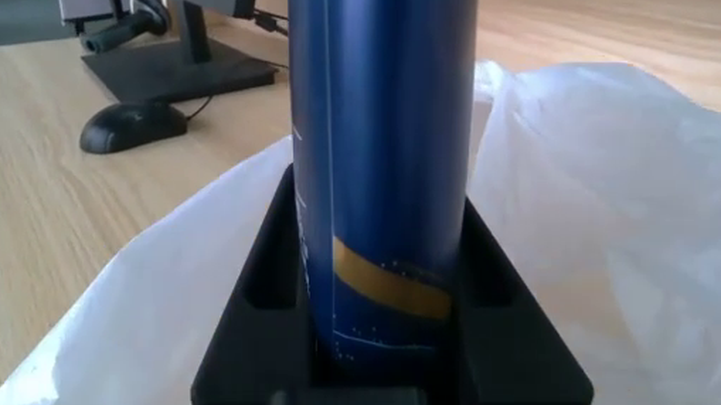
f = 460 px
**Question:** Say the depth of pixel column 14, row 167. In cm, please. Answer in a sentence.
**Answer:** I'd say 33.0 centimetres.

**Question:** Pixel column 43, row 206: more than 60 centimetres from the lens or not? True or false?
**Answer:** false

**Question:** From where the camera sits, does pixel column 182, row 105 lie nearer than pixel column 24, row 244? True or false?
**Answer:** false

**Question:** What's the spatial distance between pixel column 24, row 244 and pixel column 21, row 57 in cm? Tell me briefly.
**Answer:** Approximately 50.7 centimetres.

